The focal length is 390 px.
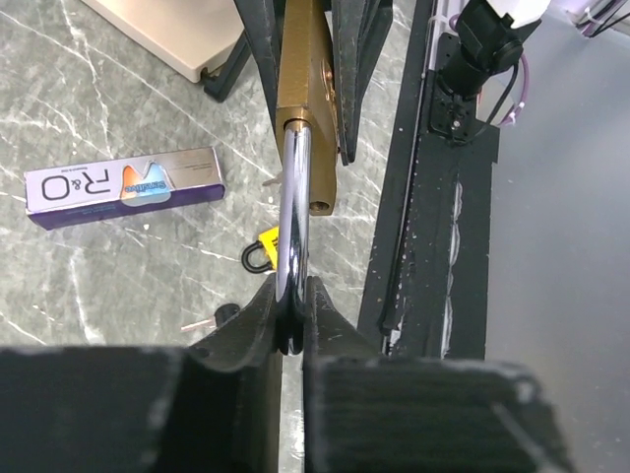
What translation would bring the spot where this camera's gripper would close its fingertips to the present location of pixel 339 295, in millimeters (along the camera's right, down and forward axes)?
(35, 46, 293)

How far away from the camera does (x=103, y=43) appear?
1.600 feet

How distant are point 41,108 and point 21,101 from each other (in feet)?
0.078

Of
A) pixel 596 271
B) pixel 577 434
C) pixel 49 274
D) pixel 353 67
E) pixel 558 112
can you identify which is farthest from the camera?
pixel 558 112

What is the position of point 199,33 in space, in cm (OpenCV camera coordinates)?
(-14.5, -26.1, 48.5)

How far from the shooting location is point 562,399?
0.454 m

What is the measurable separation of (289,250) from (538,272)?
50.5 cm

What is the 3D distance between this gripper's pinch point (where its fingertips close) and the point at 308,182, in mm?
53

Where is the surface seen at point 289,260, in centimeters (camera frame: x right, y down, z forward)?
(-0.7, 0.6, 10.8)

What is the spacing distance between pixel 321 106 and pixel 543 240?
518mm

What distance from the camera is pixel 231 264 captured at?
1.400 feet

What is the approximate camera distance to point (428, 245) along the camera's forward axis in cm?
48.6

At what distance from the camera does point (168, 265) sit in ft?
1.351

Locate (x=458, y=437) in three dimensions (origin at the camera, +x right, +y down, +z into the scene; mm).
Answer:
(12, 16, 31)

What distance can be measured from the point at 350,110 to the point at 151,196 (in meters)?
0.318

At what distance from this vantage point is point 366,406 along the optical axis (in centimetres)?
3.2

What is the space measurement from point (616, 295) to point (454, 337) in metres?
0.265

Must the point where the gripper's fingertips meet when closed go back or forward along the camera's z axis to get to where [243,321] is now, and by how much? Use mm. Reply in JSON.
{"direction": "back", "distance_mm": 52}

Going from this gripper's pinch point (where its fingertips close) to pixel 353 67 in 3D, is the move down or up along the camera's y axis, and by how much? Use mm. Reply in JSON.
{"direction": "up", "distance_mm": 76}

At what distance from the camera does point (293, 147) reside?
0.107 metres

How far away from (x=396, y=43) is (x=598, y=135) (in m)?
0.366

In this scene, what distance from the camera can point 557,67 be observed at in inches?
26.01

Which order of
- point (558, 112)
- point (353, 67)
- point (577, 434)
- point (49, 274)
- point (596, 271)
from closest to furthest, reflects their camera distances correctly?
1. point (353, 67)
2. point (49, 274)
3. point (577, 434)
4. point (596, 271)
5. point (558, 112)

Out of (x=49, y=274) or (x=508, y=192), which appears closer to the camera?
(x=49, y=274)

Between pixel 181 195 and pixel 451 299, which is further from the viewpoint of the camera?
pixel 451 299

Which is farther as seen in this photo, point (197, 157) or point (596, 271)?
point (596, 271)

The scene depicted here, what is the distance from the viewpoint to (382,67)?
0.576 meters
